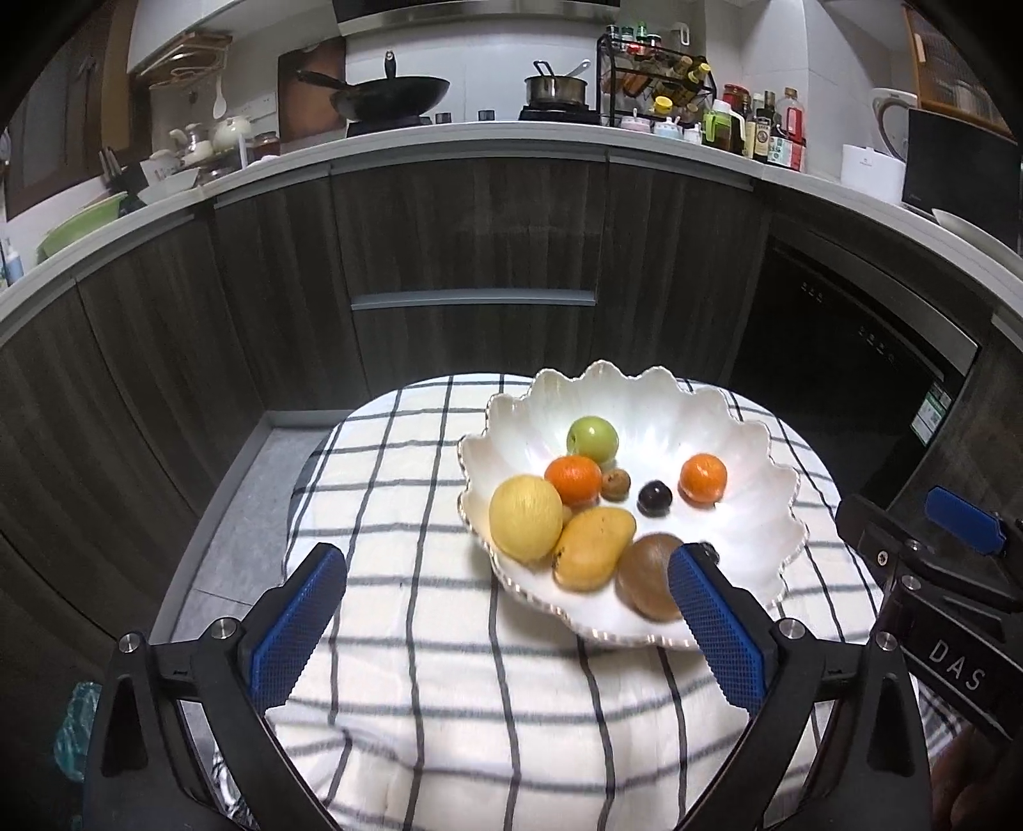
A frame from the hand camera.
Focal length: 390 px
Operator: Guess how far the green apple is from the lens. Measure in inches. Reply in plain English.
Robot: Somewhere near 13.4in.
Operator: Estimate the distance from the camera to the mango seen at column 594, row 537. Measure in inches. Reply in plain English.
Robot: Roughly 10.6in from the viewpoint.
Operator: In three-dimensional space, how far apart are the brown kiwi seen at column 640, row 584 and the white scalloped bowl seen at column 662, row 422 (inches)? Reply in plain English.
Robot: Estimated: 7.9in.
Operator: From this photo, how wide is the lemon (inches)? Reply in plain English.
Robot: Somewhere near 2.0in.
Operator: Please tell me whether the white scalloped bowl or the brown kiwi is farther from the camera. Reply in plain English.
Robot: The white scalloped bowl is farther.
